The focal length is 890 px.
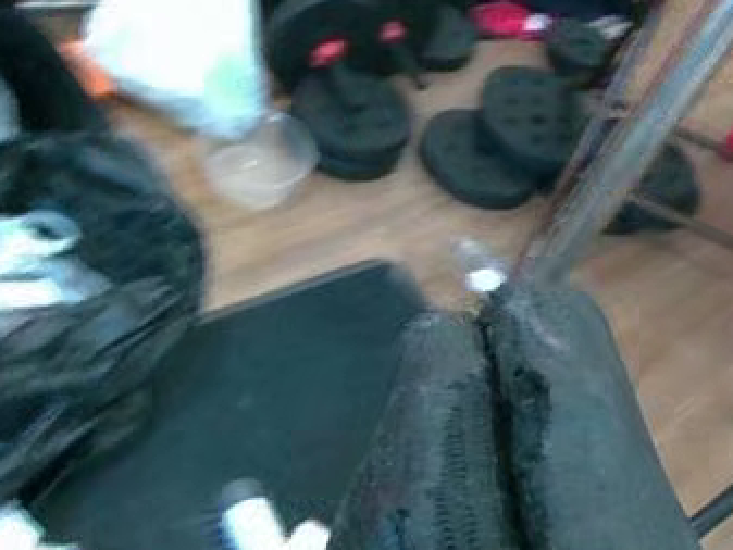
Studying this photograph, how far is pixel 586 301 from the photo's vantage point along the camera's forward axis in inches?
3.42

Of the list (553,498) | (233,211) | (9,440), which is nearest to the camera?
(553,498)

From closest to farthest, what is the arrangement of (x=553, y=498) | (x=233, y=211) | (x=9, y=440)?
1. (x=553, y=498)
2. (x=9, y=440)
3. (x=233, y=211)

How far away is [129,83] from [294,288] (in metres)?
0.382

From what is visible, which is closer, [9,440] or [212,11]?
[9,440]

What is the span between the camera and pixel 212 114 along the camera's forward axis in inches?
48.12

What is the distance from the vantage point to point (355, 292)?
1.119 metres

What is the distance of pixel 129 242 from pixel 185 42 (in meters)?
0.417

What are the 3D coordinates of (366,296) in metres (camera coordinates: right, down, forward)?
(0.004, 0.026, 1.117)

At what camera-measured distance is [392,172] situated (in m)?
1.301

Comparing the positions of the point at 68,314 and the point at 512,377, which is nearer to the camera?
the point at 512,377

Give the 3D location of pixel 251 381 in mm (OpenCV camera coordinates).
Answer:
(-124, 116, 1002)

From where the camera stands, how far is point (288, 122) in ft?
4.099

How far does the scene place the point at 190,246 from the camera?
0.872 metres

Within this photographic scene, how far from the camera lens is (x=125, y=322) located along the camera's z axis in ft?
2.705

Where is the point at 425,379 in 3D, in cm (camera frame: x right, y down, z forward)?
(0.5, 0.9, 7.8)

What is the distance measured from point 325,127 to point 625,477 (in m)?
1.190

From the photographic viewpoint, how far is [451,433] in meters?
0.072

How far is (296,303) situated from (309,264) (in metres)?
0.079

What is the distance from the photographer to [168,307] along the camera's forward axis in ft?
2.797

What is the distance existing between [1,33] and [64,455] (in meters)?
0.434

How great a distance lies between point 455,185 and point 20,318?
645mm

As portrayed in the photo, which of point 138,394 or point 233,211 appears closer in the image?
point 138,394
